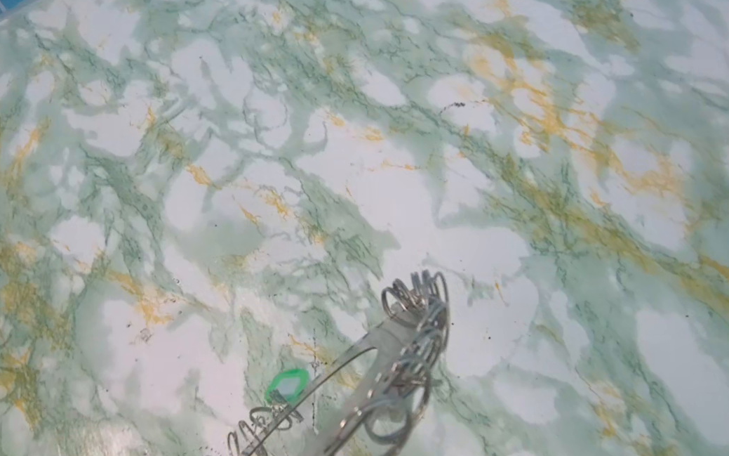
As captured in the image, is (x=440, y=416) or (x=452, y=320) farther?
(x=452, y=320)

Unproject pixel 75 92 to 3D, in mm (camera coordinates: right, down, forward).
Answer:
(-263, -117, 403)

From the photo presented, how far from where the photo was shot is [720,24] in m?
0.436

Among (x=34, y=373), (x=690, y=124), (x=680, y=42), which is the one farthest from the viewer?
(x=680, y=42)

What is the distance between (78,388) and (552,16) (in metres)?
0.461

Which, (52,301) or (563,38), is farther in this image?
(563,38)

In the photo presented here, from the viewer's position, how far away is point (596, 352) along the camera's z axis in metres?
0.325

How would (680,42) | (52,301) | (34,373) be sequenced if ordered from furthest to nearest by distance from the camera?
(680,42) → (52,301) → (34,373)

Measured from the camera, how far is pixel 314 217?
358mm

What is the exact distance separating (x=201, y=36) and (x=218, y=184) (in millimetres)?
150

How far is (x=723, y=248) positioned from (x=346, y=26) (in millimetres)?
317

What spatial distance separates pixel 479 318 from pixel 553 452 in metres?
0.085

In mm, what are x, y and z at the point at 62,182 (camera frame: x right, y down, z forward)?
(-253, -37, 365)

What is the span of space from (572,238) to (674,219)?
0.222 ft

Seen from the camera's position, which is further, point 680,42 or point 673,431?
point 680,42

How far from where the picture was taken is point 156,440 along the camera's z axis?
0.286 meters

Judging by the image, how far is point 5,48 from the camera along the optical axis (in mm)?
423

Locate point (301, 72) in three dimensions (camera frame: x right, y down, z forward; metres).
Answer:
(-0.056, -0.124, 0.415)

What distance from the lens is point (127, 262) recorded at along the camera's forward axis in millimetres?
338

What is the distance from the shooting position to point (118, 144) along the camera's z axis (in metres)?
0.382

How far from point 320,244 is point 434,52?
0.186 metres

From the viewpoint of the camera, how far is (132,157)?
0.376m

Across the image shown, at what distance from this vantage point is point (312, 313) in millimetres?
328
